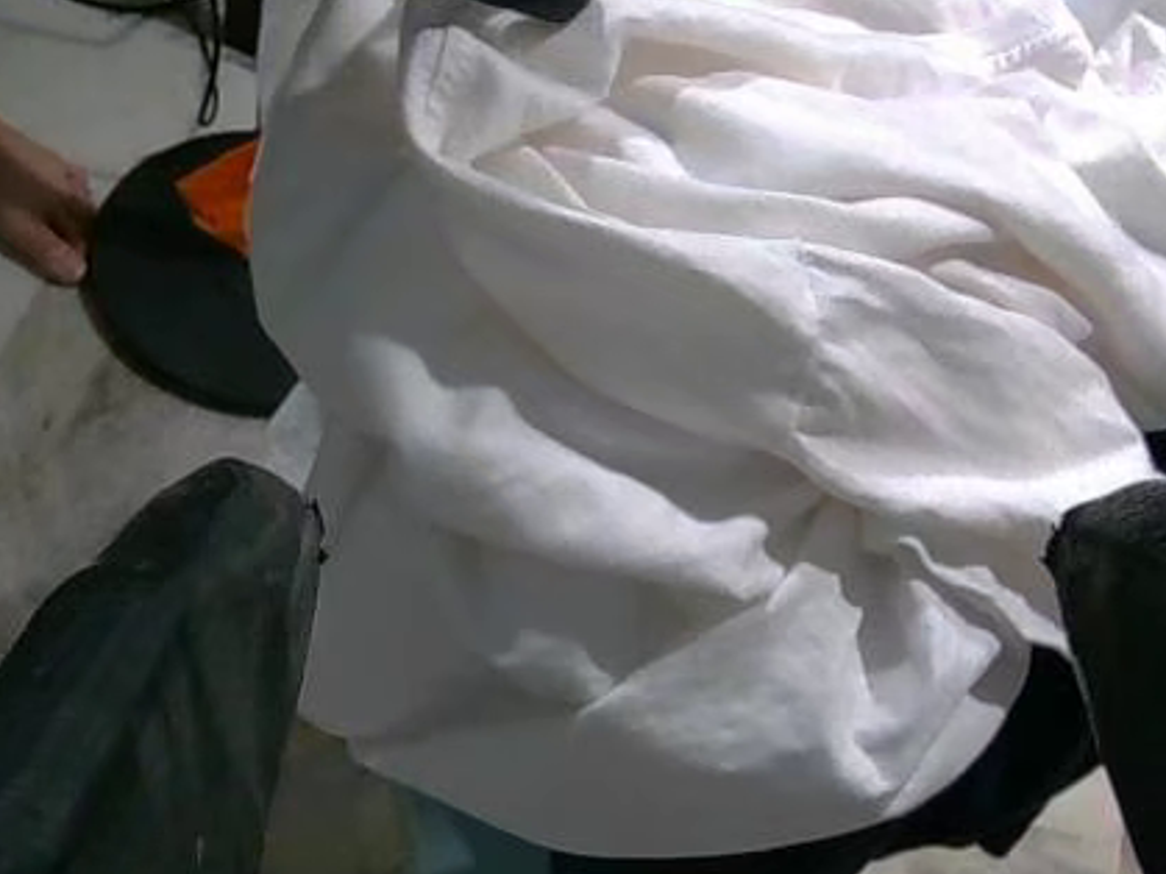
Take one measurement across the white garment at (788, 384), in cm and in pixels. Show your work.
Physical span ~ 21.6 cm
Edge pixels: (263, 306), (1138, 437)
Span in pixels = sqrt((1138 - 263)**2 + (437 - 306)**2) = 885 px
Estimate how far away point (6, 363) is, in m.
0.922
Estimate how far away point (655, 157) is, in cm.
25.6
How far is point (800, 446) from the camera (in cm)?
23.7
